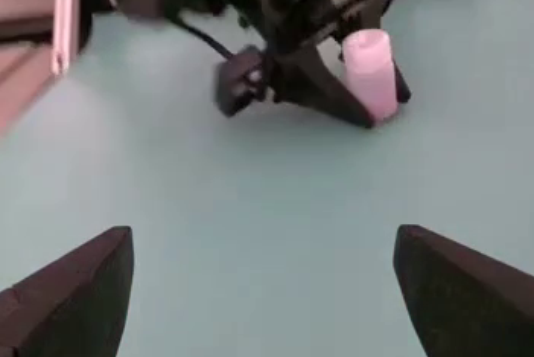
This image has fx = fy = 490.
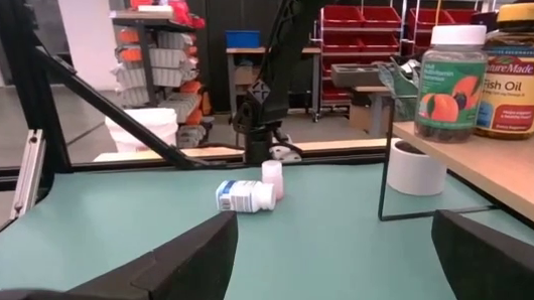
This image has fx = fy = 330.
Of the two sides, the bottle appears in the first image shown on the right.
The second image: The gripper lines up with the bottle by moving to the right.
